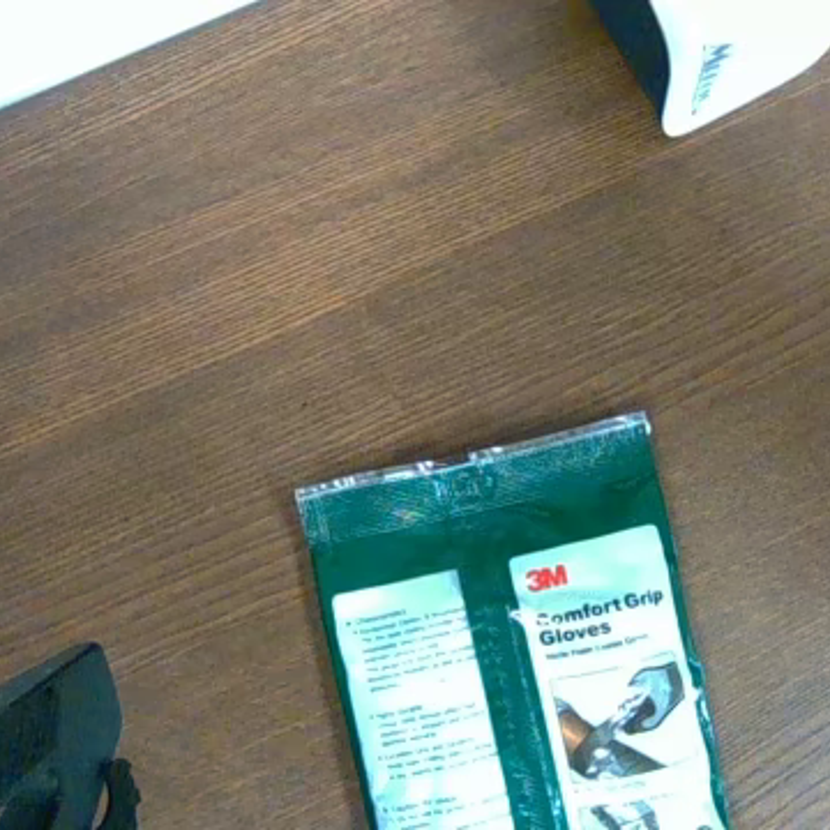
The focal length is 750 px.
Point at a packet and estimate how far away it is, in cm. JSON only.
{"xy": [517, 665], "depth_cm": 28.4}
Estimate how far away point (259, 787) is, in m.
0.293
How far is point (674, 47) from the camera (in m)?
0.277
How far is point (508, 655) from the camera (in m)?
0.284
